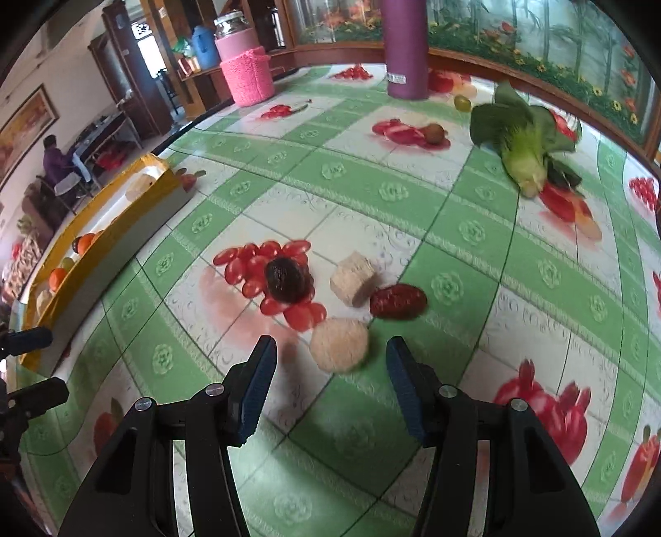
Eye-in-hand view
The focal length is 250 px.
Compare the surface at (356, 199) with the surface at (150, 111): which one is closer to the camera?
surface at (356, 199)
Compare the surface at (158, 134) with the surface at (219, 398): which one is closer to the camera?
surface at (219, 398)
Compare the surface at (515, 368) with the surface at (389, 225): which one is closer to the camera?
surface at (515, 368)
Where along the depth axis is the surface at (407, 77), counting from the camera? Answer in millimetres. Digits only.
258
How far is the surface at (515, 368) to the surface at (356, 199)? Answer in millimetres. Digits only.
159
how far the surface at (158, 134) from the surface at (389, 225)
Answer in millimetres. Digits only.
4126
